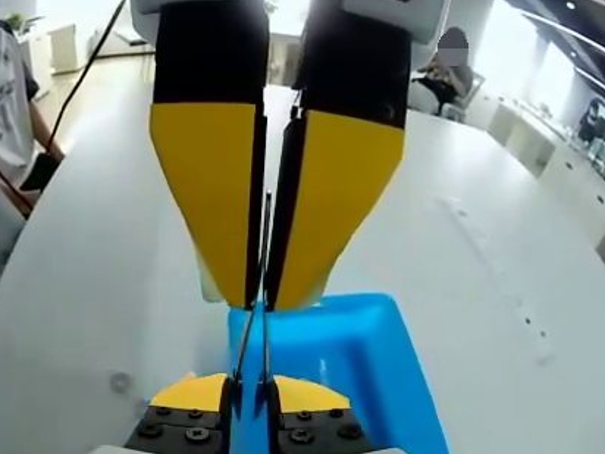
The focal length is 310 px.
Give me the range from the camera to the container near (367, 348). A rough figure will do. It's about 23 cm away.
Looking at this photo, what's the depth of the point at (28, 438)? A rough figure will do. Around 11 cm.
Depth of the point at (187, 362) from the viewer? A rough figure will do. I'd estimate 20 cm.
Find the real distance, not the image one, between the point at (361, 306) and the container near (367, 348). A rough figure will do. It's about 4 cm.
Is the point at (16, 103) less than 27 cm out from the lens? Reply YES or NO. NO.
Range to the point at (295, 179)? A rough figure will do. Looks like 6 cm.
